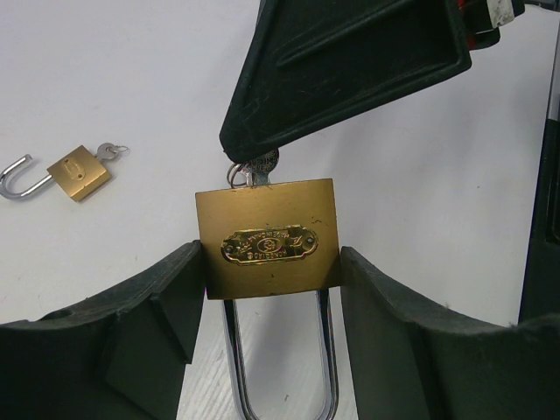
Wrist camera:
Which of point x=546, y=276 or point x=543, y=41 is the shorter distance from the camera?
point x=546, y=276
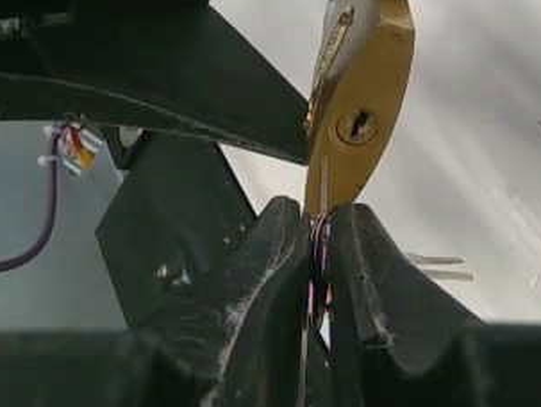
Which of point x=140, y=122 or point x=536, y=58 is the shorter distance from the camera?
point x=140, y=122
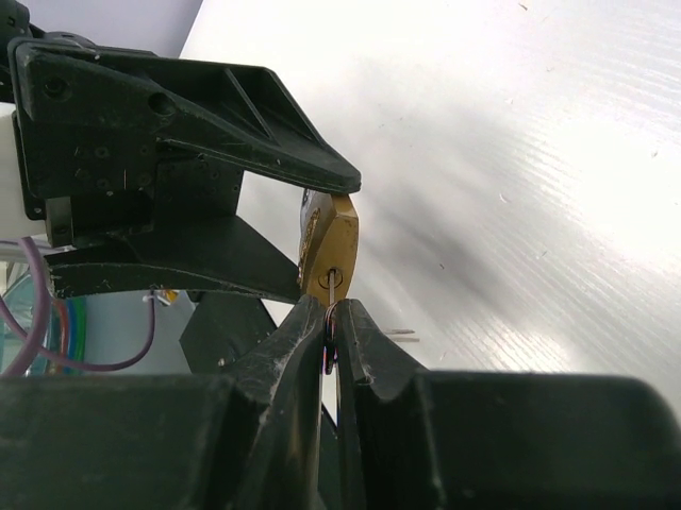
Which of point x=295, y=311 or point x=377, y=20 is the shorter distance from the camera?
point x=295, y=311
